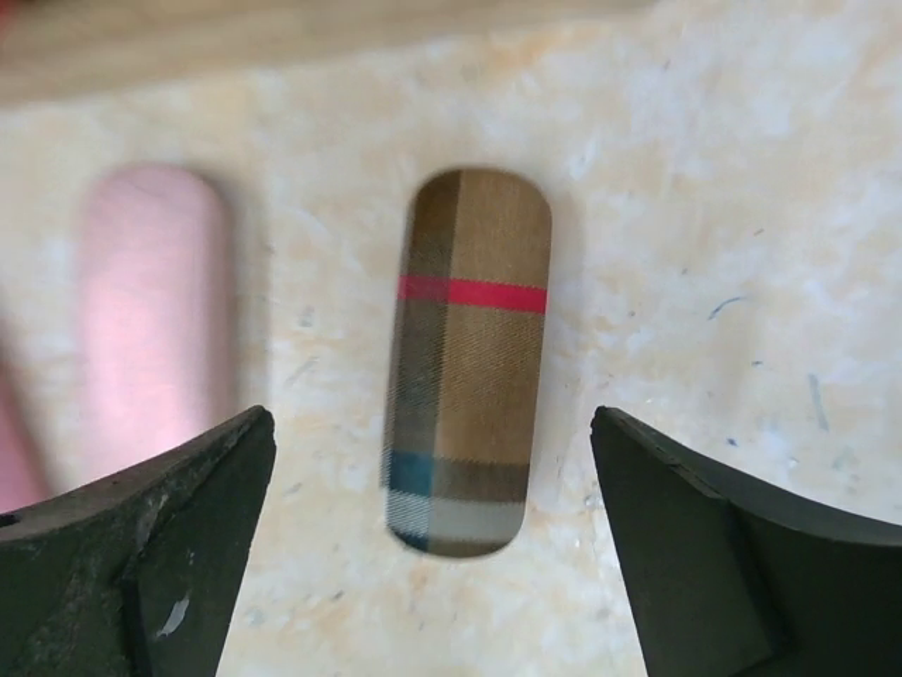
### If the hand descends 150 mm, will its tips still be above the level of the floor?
Nope.

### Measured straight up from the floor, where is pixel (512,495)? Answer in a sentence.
Measured up from the floor, pixel (512,495) is at 31 mm.

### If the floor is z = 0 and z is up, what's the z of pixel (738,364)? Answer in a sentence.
Pixel (738,364) is 0 mm above the floor.

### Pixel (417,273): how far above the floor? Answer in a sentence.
Pixel (417,273) is 37 mm above the floor.

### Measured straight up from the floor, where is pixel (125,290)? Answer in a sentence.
Relative to the floor, the height of pixel (125,290) is 38 mm.

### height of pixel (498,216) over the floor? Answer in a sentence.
Measured up from the floor, pixel (498,216) is at 34 mm.

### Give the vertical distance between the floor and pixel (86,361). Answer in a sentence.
Measured up from the floor, pixel (86,361) is at 36 mm.

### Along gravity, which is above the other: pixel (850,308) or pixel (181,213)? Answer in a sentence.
Of pixel (850,308) and pixel (181,213), pixel (181,213) is higher.

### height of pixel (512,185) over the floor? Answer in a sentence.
Relative to the floor, the height of pixel (512,185) is 30 mm.

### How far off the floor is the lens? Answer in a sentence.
The lens's height over the floor is 248 mm.

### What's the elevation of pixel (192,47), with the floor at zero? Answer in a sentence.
Pixel (192,47) is 27 mm above the floor.

